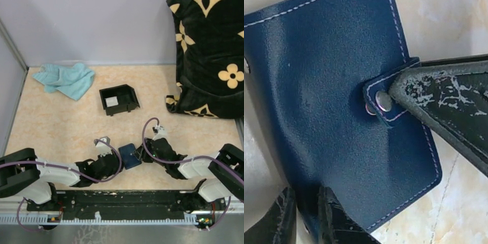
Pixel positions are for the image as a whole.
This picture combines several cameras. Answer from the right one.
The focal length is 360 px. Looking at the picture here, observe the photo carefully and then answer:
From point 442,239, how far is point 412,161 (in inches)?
3.07

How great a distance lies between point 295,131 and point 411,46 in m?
0.091

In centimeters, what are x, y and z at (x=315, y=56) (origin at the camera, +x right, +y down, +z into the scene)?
(-2.0, -2.5, 13.9)

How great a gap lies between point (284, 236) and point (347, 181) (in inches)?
2.52

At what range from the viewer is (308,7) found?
0.444 feet

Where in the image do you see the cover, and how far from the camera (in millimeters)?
(330, 91), 144 millimeters

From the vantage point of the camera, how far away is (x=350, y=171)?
0.501 feet

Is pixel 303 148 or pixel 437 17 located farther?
pixel 437 17

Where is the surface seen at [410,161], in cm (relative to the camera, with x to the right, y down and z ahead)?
(2.0, 1.9, 17.2)

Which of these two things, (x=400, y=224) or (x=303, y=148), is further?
(x=400, y=224)

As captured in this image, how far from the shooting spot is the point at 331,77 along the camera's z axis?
0.472 feet

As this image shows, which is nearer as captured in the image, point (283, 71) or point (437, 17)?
point (283, 71)

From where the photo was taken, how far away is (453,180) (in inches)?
9.04

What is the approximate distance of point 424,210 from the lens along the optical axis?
8.32 inches

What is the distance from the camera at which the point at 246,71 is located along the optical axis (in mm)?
131

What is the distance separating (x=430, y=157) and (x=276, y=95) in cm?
8.4

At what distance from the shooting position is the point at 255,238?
0.085 meters

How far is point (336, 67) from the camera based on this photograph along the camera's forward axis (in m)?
0.145
